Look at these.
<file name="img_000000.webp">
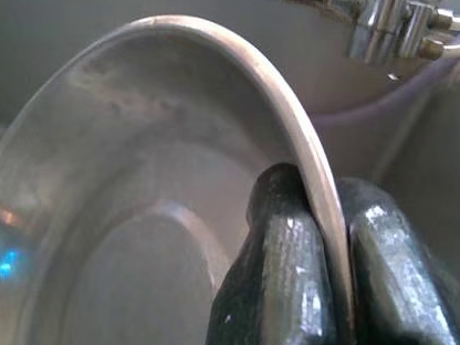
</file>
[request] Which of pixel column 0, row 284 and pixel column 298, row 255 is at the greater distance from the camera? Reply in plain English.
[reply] Out of pixel column 0, row 284 and pixel column 298, row 255, the one further from the camera is pixel column 0, row 284.
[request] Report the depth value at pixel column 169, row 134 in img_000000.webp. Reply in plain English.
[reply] The distance from the camera to pixel column 169, row 134 in img_000000.webp is 155 mm.
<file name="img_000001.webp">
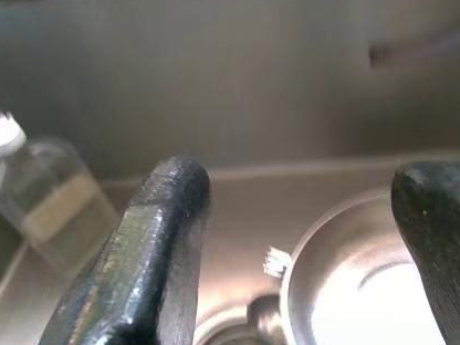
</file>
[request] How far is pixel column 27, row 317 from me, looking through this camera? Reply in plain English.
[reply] From the lens, pixel column 27, row 317 is about 433 mm away.
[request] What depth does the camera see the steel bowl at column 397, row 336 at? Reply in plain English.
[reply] The distance from the camera to the steel bowl at column 397, row 336 is 325 mm.
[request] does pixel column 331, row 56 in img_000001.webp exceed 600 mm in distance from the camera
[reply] No
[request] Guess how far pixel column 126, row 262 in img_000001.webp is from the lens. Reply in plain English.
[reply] Pixel column 126, row 262 in img_000001.webp appears at a camera distance of 63 mm.
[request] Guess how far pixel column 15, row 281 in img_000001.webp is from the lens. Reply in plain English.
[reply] Relative to the camera, pixel column 15, row 281 in img_000001.webp sits at a depth of 465 mm.
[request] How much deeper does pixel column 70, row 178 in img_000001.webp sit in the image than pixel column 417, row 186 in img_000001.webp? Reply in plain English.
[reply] The additional distance from the camera to pixel column 70, row 178 in img_000001.webp, beyond pixel column 417, row 186 in img_000001.webp, is 304 mm.
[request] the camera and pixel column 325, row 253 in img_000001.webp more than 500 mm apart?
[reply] No
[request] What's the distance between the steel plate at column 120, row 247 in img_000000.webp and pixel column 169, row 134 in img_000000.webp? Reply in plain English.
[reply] The direct distance between the steel plate at column 120, row 247 in img_000000.webp and pixel column 169, row 134 in img_000000.webp works out to 47 mm.
